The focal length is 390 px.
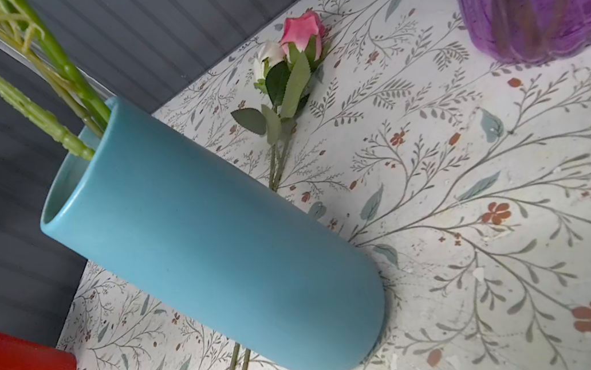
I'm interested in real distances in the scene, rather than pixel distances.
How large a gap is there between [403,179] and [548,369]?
0.153m

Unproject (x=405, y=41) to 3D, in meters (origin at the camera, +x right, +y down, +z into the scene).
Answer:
(0.101, -0.127, 0.406)

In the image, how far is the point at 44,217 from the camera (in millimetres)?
172

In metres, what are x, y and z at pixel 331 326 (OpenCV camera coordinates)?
(0.020, 0.081, 0.235)

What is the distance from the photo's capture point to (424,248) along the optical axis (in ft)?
0.941

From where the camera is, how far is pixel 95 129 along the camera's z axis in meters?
0.174

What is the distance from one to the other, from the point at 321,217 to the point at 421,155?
9.6 centimetres

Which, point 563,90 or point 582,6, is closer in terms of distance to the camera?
point 582,6

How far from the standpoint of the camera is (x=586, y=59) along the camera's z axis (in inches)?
11.24

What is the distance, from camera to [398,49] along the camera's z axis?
0.409 m

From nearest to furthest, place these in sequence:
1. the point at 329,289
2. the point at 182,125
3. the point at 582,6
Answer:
the point at 329,289 → the point at 582,6 → the point at 182,125

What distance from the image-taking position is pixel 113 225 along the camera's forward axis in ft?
0.514

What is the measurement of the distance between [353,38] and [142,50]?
48.7 centimetres

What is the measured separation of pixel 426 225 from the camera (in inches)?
11.62

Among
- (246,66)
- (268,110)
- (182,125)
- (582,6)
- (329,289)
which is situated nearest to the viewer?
(329,289)

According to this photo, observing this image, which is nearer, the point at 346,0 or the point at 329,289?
the point at 329,289

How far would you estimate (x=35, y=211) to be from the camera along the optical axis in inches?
27.43

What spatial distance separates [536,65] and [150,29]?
639 mm

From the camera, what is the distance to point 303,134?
44.2 centimetres

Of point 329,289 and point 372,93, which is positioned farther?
point 372,93

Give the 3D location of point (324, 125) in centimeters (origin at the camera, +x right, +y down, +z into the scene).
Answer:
(2.6, -5.7, 42.5)

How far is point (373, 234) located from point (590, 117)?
144 mm

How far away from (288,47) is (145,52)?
428 mm
